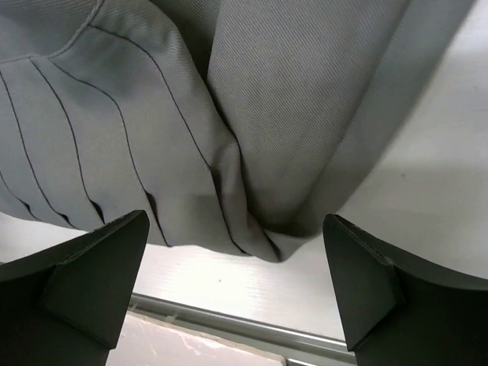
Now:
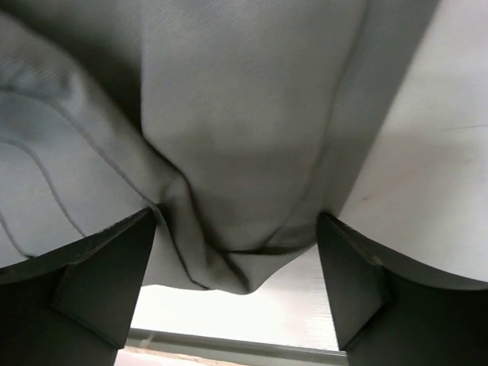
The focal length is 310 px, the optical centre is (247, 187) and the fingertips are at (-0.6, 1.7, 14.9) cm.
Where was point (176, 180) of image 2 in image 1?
[230, 142]
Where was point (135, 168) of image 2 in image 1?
[201, 126]
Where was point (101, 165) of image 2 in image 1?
[174, 118]
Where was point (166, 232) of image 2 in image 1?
[214, 196]
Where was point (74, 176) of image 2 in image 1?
[151, 127]
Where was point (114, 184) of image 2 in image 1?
[180, 138]
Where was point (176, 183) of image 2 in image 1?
[230, 145]
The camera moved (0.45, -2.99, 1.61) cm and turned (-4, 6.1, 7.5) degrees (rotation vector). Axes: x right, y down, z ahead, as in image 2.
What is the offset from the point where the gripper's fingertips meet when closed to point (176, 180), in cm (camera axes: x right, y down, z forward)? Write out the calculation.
Same point in image 1: (230, 142)
Lens distortion: small
Corrected for the turn = (230, 142) rotated by (4, -6.1, -7.5) degrees = (189, 124)
Shift in y = 124 - 180 = -56 px
Pixels from centre = 124 - 187 = -63 px
Depth = (focal length * move down - pixels from centre * move ahead) / shift = (310 * (-2.99) - (-63) * 1.61) / (-56) = (-926.9 - (-101.43)) / (-56) = -825.47 / (-56) = 14.7 cm
Right of the camera = (x - centre x) * depth / focal length = (176 - 247) * 14.7 / 310 = -3.4 cm
Down from the camera = (y - centre y) * depth / focal length = (180 - 187) * 14.7 / 310 = -0.3 cm
From the fingertips = (right, down, depth) - fingertips = (-3.4, -0.3, 14.7) - (-0.6, 1.7, 14.9) = (-2.8, -2.0, -0.2) cm
Between the fingers? maybe
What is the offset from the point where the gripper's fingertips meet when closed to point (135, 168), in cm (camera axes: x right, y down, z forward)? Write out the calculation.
Same point in image 1: (201, 126)
Lens distortion: small
Corrected for the turn = (201, 126) rotated by (4, -6.1, -7.5) degrees = (156, 111)
Shift in y = 111 - 168 = -57 px
Pixels from centre = 111 - 187 = -76 px
Depth = (focal length * move down - pixels from centre * move ahead) / shift = (310 * (-2.99) - (-76) * 1.61) / (-57) = (-926.9 - (-122.36)) / (-57) = -804.54 / (-57) = 14.1 cm
Right of the camera = (x - centre x) * depth / focal length = (135 - 247) * 14.1 / 310 = -5.1 cm
Down from the camera = (y - centre y) * depth / focal length = (168 - 187) * 14.1 / 310 = -0.9 cm
From the fingertips = (right, down, depth) - fingertips = (-5.1, -0.9, 14.1) - (-0.6, 1.7, 14.9) = (-4.5, -2.6, -0.8) cm
Between the fingers? no
